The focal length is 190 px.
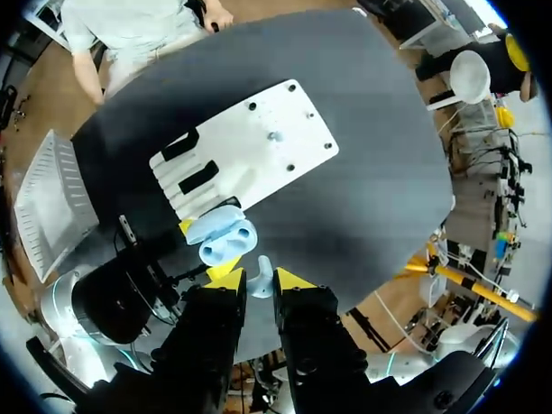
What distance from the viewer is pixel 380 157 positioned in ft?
1.137

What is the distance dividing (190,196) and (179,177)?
0.122 ft

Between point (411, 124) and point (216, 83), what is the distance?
0.457 m

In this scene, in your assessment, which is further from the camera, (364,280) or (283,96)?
(364,280)

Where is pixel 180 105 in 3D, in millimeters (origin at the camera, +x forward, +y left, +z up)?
(269, 164, 178)

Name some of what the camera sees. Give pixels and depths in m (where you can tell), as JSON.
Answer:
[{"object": "open case", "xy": [221, 238], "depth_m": 0.141}, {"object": "pale earbud", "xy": [263, 274]}]

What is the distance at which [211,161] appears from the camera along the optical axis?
255mm

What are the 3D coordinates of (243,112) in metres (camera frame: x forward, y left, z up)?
(0.284, 0.053, 0.156)

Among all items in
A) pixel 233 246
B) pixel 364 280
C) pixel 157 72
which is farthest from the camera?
pixel 364 280

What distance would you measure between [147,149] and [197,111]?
11.1 cm

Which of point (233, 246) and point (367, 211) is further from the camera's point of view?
point (367, 211)

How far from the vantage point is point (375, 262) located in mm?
377

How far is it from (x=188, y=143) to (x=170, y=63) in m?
0.198

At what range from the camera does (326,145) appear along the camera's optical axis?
0.312 meters

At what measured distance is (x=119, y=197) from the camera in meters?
0.267

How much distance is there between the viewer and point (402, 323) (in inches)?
53.82

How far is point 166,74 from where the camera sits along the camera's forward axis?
253 millimetres

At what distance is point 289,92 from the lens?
29.2 cm
